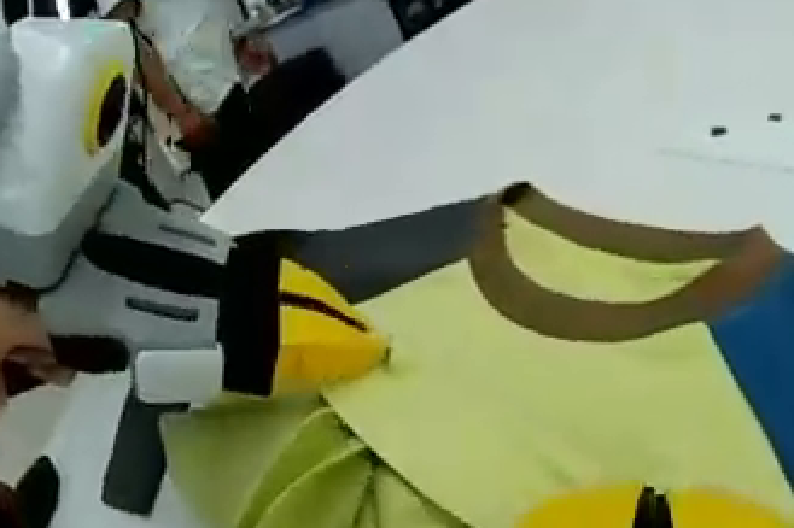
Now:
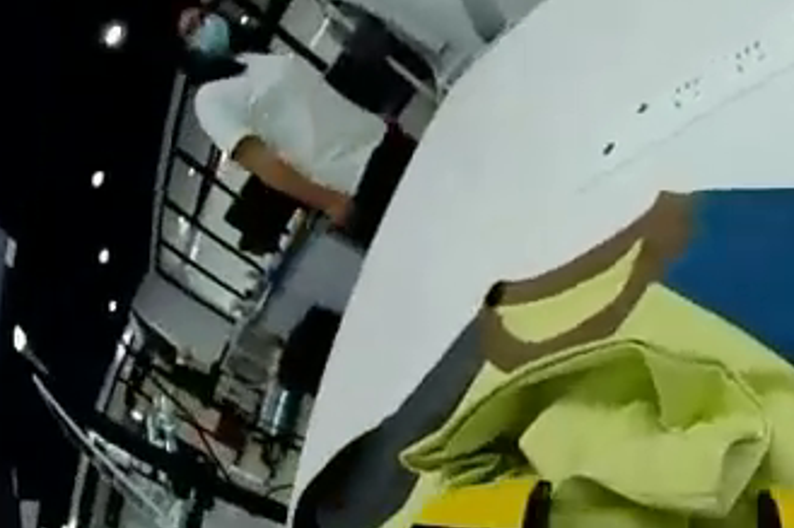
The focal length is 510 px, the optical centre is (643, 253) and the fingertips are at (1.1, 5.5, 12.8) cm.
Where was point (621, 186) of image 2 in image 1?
[709, 181]
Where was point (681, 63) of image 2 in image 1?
out of view
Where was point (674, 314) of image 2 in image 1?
[705, 370]
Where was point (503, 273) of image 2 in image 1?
[533, 179]
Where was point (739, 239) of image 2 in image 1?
out of view
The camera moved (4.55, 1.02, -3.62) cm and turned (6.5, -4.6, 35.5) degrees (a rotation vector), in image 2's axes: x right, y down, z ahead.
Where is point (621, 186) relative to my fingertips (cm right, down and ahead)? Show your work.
Match in image 1: (709, 181)
Lens distortion: small
With the camera's turn undone = (709, 181) rotated by (-6.5, 4.6, -35.5) degrees = (711, 198)
Shift in x = 711 - 621 = 90 px
Pixels from centre = 711 - 643 = 68 px
Depth = (focal length × move right - pixels from centre × move ahead) / shift = (510 × 4.55 - 68 × (-3.62)) / 90 = (2320.5 - (-246.16)) / 90 = 2566.66 / 90 = 28.5 cm
Right of the camera = (x - centre x) × depth / focal length = (621 - 643) × 28.5 / 510 = -1.2 cm
Down from the camera = (y - centre y) × depth / focal length = (186 - 253) × 28.5 / 510 = -3.7 cm
Offset = (right, down, depth) - fingertips = (-1.2, -3.7, 28.5) - (1.1, 5.5, 12.8) = (-2.3, -9.2, 15.7) cm
Between the fingers? no
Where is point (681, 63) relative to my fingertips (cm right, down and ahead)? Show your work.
Match in image 1: out of view, so can't triangulate
Depth by eye ≈ 32.0 cm
Right of the camera ≈ 2.5 cm
Down from the camera ≈ -12.6 cm
Offset = (right, down, depth) - fingertips = (2.5, -12.6, 32.0) - (1.1, 5.5, 12.8) = (1.4, -18.1, 19.2) cm
Between the fingers? no
